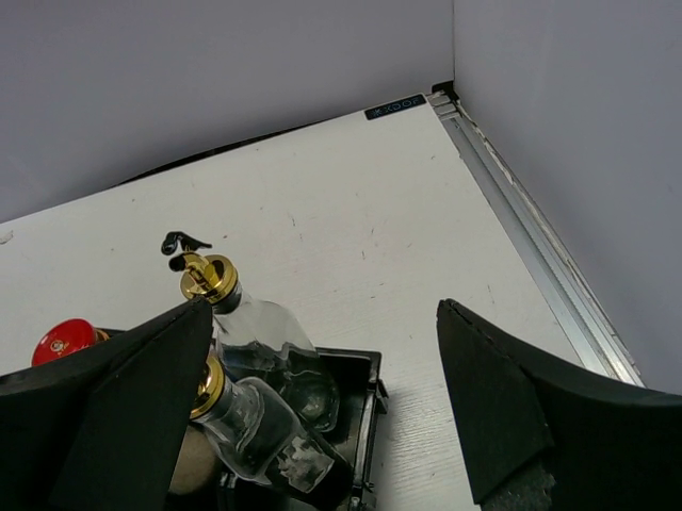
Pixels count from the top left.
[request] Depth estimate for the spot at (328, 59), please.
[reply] 0.704m
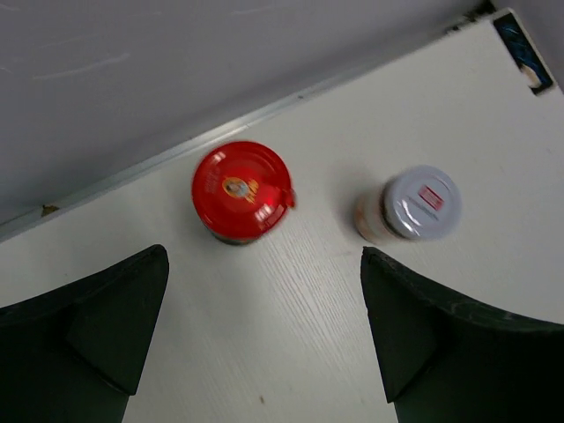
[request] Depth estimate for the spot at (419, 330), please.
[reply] 0.088m
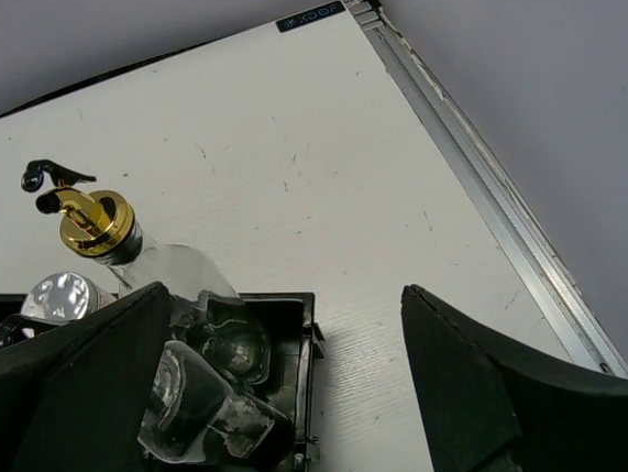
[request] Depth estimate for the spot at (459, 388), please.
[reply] 0.096m
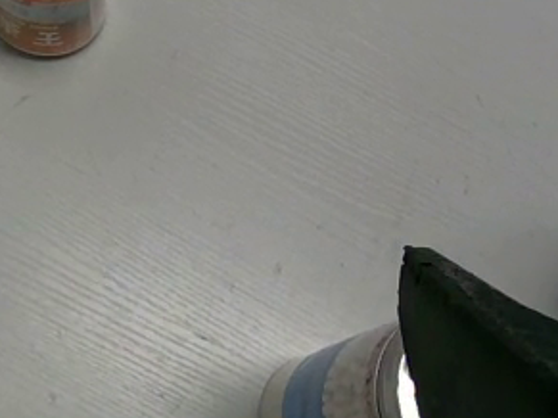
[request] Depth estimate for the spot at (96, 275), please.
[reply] 0.353m
